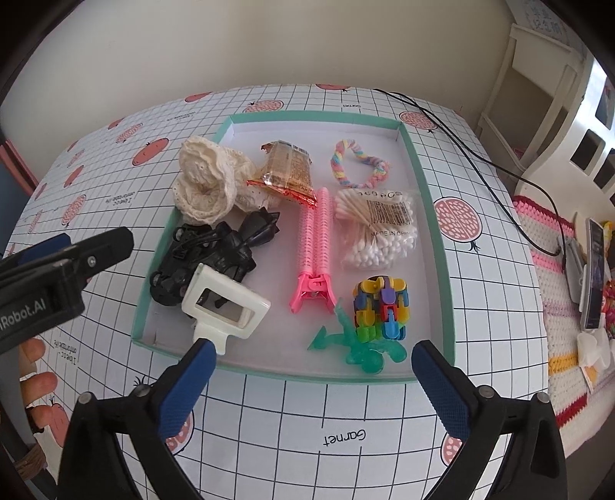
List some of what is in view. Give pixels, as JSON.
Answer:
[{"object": "car", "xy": [199, 259]}]

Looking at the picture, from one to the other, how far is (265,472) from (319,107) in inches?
17.31

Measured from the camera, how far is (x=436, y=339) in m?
0.152

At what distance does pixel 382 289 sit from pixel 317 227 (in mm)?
68

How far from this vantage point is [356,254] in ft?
0.538

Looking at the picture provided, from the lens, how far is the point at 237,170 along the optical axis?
0.550ft

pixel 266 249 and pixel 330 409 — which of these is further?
pixel 266 249

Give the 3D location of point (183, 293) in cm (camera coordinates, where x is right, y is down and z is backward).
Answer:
(-8.8, 1.5, -14.6)

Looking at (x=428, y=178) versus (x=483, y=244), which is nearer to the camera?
(x=483, y=244)

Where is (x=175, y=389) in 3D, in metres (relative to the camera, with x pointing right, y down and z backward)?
(-0.049, 0.042, -0.067)

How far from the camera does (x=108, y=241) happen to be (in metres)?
0.086

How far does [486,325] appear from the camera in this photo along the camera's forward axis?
0.536ft

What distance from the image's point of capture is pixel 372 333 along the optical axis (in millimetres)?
141

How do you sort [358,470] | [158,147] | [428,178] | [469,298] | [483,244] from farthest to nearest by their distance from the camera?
[158,147]
[428,178]
[483,244]
[469,298]
[358,470]

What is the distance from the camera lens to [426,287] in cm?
17.8

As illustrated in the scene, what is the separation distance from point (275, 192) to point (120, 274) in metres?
0.181

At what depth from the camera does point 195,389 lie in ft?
0.266

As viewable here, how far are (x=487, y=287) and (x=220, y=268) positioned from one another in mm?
232
